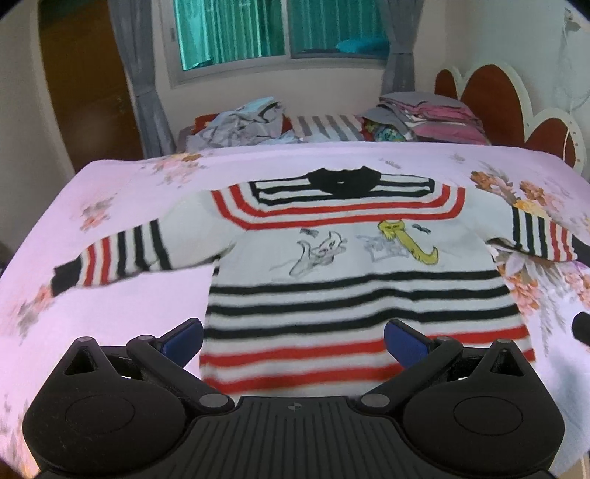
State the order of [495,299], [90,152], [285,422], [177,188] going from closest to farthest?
[285,422] < [495,299] < [177,188] < [90,152]

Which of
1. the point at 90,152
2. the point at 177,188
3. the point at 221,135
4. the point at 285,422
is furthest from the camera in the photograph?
the point at 90,152

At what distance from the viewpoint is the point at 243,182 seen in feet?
1.785

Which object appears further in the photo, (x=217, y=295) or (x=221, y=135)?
(x=221, y=135)

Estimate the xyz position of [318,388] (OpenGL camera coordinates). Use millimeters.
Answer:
(23, -135, -259)

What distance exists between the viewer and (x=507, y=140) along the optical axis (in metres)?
1.069

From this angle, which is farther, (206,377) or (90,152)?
(90,152)

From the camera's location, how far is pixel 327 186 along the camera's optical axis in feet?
1.761

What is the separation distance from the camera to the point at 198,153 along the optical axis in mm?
711

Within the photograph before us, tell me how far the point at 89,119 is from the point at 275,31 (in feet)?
5.114

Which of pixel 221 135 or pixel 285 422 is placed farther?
pixel 221 135

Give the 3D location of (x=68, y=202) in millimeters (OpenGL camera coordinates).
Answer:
(-612, 147, -546)

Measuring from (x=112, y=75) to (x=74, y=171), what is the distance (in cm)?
94.8

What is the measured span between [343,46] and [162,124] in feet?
4.709

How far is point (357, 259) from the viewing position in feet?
1.284

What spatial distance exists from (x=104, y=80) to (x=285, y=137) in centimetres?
149.3

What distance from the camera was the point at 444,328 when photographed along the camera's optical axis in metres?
0.295

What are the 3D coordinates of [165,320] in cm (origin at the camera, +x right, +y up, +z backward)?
(-17.0, -8.3, -32.7)

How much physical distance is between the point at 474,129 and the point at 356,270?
121.8cm

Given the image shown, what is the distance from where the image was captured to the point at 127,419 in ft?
0.153

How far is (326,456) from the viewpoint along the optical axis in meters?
0.044

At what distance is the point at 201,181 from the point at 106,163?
1.341 feet

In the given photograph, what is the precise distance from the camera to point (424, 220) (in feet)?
1.457
